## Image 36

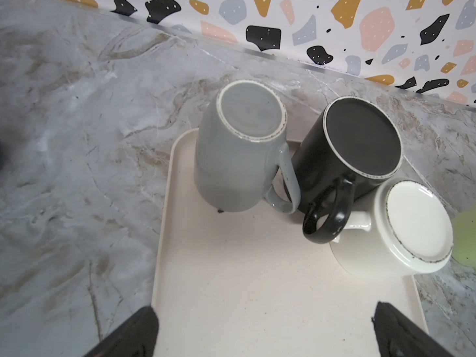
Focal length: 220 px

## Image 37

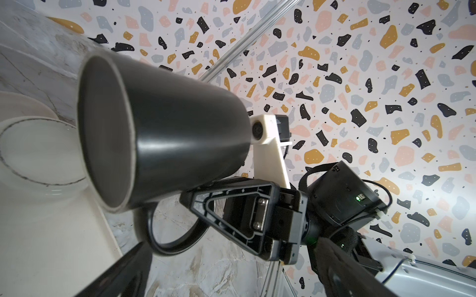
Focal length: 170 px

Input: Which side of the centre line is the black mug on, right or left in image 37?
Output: left
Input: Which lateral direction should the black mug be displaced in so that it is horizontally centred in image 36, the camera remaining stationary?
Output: left
